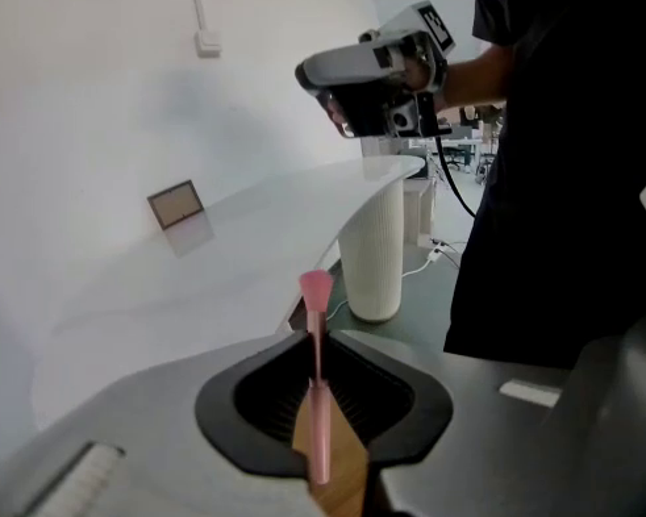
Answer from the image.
The surface at (x=229, y=115) appears at a camera distance of 23.3 in.
Relative to the camera, the white ribbed pedestal at (x=372, y=254) sits at a depth of 28.0 in.
Along the camera's viewing axis, the surface at (x=466, y=137) is 107.4 in out.
The surface at (x=378, y=211) appears at a camera distance of 24.5 in.
